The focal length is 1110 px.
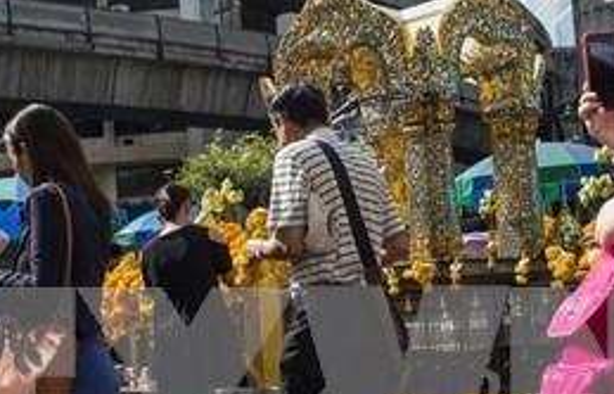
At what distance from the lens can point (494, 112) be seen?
9.64 metres

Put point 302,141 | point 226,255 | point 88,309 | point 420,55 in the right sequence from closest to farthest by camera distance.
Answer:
point 88,309
point 302,141
point 226,255
point 420,55

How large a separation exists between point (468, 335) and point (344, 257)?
3470 millimetres

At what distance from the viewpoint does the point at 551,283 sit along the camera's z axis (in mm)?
8148

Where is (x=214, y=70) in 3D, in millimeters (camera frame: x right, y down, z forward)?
(-1871, -2550, 22330)

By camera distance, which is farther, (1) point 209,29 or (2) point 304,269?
(1) point 209,29

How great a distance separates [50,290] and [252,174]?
26.6m

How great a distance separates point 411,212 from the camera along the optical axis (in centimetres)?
947

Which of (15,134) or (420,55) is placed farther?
(420,55)

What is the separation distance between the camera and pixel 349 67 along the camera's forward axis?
9177mm

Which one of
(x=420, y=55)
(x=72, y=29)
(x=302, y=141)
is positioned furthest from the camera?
(x=72, y=29)

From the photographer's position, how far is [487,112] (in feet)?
31.9

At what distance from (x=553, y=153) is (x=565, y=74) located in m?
13.8

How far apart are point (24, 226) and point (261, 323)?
2.21 m

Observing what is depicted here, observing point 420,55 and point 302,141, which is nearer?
point 302,141

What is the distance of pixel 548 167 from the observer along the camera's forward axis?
46.9 feet

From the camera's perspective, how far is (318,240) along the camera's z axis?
4.19 metres

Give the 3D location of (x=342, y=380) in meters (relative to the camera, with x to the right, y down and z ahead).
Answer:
(0.13, 0.69, 4.19)

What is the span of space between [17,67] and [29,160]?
55.5 ft

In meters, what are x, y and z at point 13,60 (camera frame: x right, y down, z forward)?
(-5.33, -2.48, 19.85)

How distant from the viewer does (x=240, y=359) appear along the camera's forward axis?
606 centimetres

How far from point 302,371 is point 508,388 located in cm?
358

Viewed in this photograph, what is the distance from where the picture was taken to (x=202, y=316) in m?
5.93
